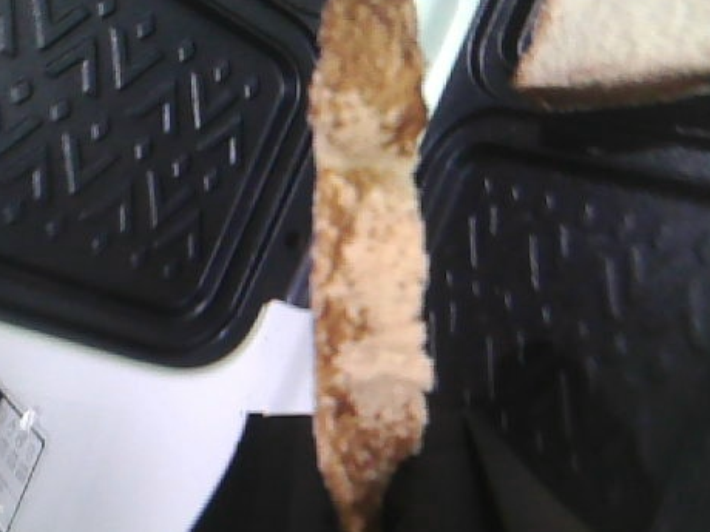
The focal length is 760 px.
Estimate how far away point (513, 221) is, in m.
0.24
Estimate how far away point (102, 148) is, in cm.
24.2
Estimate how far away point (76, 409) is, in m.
0.48
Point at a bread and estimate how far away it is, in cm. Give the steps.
Location: (366, 104)
Opposite edges: (315, 314), (420, 312)
Span in the image = sqrt((420 - 315)**2 + (314 - 312)**2) = 105 px
Real span ~ 1.3 cm
Depth = focal length * real span / span in the image = 760 * 1.3 / 105 = 9.4 cm
